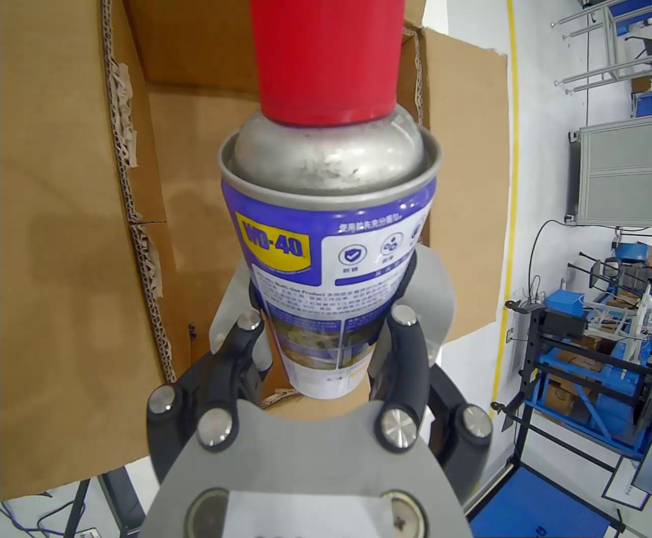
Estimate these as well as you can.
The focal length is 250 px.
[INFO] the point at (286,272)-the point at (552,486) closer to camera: The point at (286,272).
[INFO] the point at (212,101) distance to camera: 265mm.
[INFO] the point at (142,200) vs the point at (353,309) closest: The point at (353,309).
